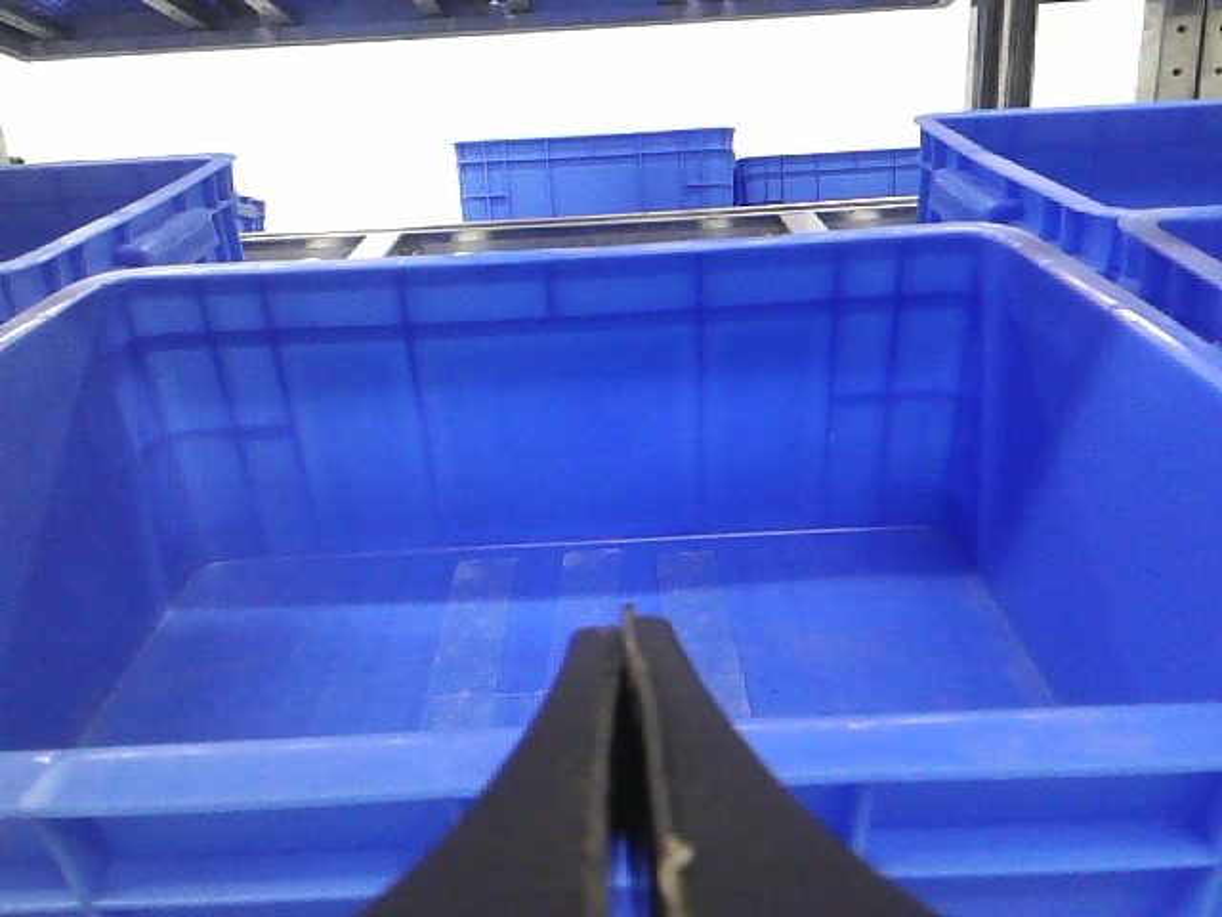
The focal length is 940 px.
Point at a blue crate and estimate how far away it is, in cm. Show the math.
Pixel: (673, 170)
Endpoints: (460, 182), (731, 167)
Span in the image = sqrt((731 - 460)^2 + (182 - 167)^2) = 271 px
True span: about 42.7 cm
Distance from the camera = focal length * true span / span in the image = 940 * 42.7 / 271 = 148.1 cm
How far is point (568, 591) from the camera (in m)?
0.47
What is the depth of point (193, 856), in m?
0.18
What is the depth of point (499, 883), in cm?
6.5
